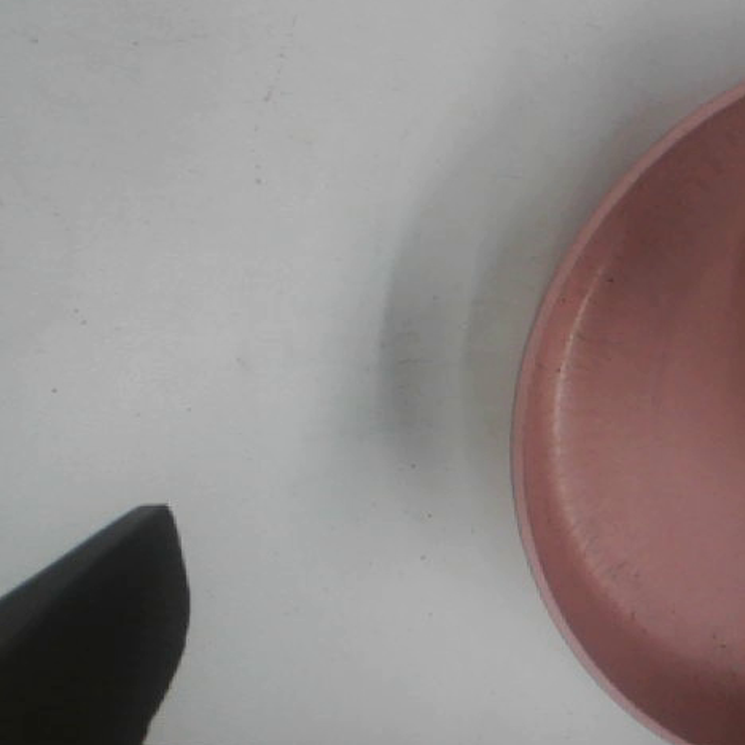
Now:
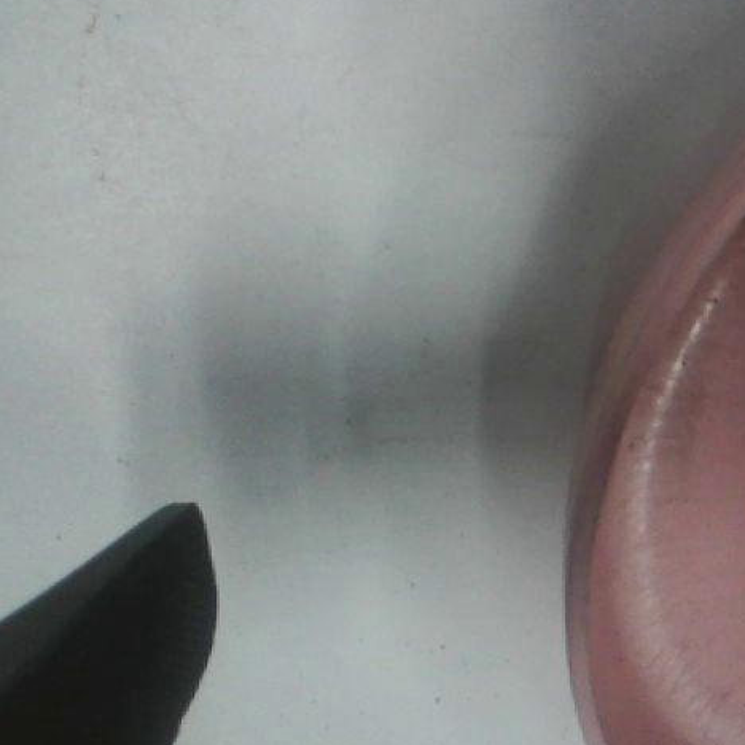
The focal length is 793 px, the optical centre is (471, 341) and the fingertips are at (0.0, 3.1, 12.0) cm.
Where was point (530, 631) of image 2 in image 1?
[491, 506]
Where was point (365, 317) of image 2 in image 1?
[399, 277]
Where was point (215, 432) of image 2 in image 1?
[300, 345]
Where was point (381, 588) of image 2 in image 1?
[391, 466]
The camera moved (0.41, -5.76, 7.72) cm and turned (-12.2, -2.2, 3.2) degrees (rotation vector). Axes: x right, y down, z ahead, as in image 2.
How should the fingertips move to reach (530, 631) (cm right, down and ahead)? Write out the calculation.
In image 1: (491, 506)
Lens distortion: small
Without the rotation = (491, 506) rotated by (12.2, 2.2, -3.2) degrees = (525, 333)
Shift in y = 333 − 631 = -298 px
Pixels from centre = 333 − 341 = -8 px
Depth = (focal length × move down − pixels from centre × move ahead) ÷ shift = (793 × (-5.76) − (-8) × 7.72) ÷ (-298) = (-4567.68 − (-61.76)) ÷ (-298) = -4505.92 ÷ (-298) = 15.1 cm
Right of the camera = (x − centre x) × depth ÷ focal length = (530 − 471) × 15.1 ÷ 793 = 1.1 cm
Down from the camera = (y − centre y) × depth ÷ focal length = (631 − 341) × 15.1 ÷ 793 = 5.5 cm
From the fingertips = (right, down, depth) − fingertips = (1.1, 5.5, 15.1) − (0.0, 3.1, 12.0) = (1.1, 2.4, 3.1) cm
Between the fingers? no
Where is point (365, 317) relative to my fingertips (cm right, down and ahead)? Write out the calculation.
In image 1: (399, 277)
Lens distortion: small
Without the rotation = (399, 277) rotated by (12.2, 2.2, -3.2) degrees = (419, 105)
Shift in y = 105 − 317 = -212 px
Pixels from centre = 105 − 341 = -236 px
Depth = (focal length × move down − pixels from centre × move ahead) ÷ shift = (793 × (-5.76) − (-236) × 7.72) ÷ (-212) = (-4567.68 − (-1821.92)) ÷ (-212) = -2745.76 ÷ (-212) = 13.0 cm
Right of the camera = (x − centre x) × depth ÷ focal length = (365 − 471) × 13.0 ÷ 793 = -1.7 cm
Down from the camera = (y − centre y) × depth ÷ focal length = (317 − 341) × 13.0 ÷ 793 = -0.4 cm
From the fingertips = (right, down, depth) − fingertips = (-1.7, -0.4, 13.0) − (0.0, 3.1, 12.0) = (-1.7, -3.5, 1.0) cm
Between the fingers? no
